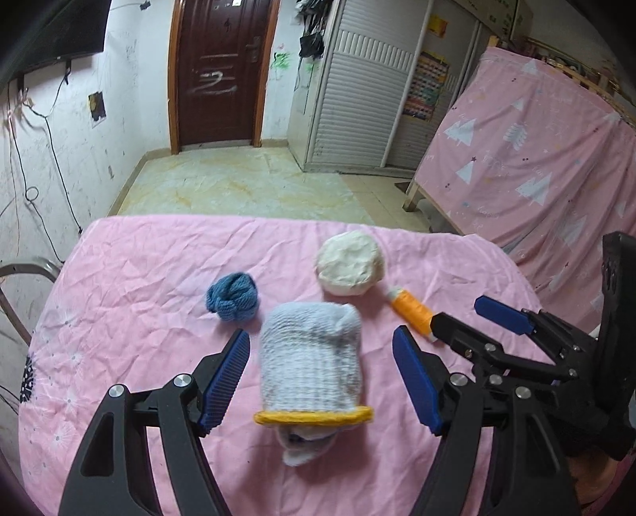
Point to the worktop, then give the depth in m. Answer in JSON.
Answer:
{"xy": [139, 278], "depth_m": 0.164}

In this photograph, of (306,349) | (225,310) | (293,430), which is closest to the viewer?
(293,430)

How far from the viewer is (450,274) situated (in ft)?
0.777

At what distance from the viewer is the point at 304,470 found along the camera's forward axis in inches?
4.12

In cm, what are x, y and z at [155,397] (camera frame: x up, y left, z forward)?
(-4.6, 5.9, 6.5)

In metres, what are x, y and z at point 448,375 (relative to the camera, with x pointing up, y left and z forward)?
(-0.040, -0.049, 0.076)

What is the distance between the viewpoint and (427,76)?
4.715 feet

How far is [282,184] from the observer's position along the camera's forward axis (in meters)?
1.709

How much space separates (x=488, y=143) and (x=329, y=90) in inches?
44.48

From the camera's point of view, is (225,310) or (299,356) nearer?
(299,356)

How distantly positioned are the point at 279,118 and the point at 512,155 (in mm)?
1981

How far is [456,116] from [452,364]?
65.87 inches

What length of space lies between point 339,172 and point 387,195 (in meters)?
0.464

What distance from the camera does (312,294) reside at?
0.192 m

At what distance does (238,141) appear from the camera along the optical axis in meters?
2.059

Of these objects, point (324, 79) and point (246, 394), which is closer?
point (246, 394)

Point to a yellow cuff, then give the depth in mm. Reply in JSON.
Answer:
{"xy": [314, 416], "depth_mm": 83}

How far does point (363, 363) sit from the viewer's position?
6.30 inches

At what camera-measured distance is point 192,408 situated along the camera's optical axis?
2.50 inches
